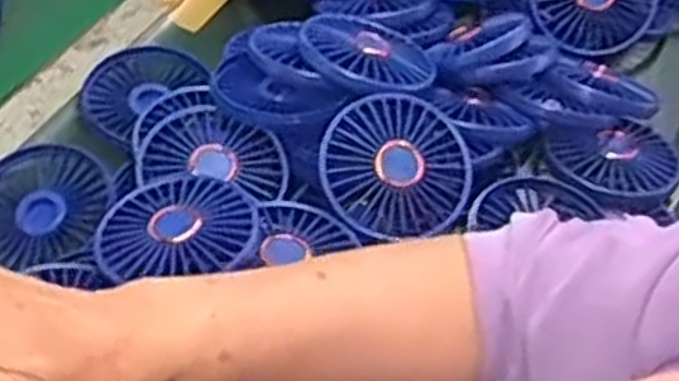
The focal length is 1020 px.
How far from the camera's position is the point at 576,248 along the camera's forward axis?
455mm

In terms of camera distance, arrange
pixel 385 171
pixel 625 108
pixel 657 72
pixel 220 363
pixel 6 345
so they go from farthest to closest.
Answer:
pixel 657 72, pixel 625 108, pixel 385 171, pixel 220 363, pixel 6 345

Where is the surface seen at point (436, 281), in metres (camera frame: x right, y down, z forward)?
(0.045, 0.043, 0.480)

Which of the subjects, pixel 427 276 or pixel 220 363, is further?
pixel 427 276

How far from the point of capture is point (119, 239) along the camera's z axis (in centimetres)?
53.6

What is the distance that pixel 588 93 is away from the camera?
65.2 centimetres

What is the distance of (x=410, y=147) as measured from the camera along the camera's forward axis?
1.890ft

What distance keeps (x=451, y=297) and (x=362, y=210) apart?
12.0 centimetres

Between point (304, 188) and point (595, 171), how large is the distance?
0.19m

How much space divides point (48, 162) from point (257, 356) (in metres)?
0.24

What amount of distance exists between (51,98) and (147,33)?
3.39 inches

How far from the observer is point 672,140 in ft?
2.23

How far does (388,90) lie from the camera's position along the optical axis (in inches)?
23.32

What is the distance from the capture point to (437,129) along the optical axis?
0.60 meters

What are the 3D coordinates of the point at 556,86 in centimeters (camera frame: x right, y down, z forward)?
(13.9, -6.7, 65.4)

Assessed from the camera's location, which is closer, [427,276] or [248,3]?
[427,276]

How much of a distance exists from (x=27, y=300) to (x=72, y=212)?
8.37 inches

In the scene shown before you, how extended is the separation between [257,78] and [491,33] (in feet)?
0.52

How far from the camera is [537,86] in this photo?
0.65 metres

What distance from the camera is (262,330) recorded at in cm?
42.6

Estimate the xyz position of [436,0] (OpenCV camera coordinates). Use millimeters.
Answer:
(65, -128, 687)

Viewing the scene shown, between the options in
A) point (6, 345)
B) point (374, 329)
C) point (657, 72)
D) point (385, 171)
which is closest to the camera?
point (6, 345)

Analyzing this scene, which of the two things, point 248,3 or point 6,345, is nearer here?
point 6,345
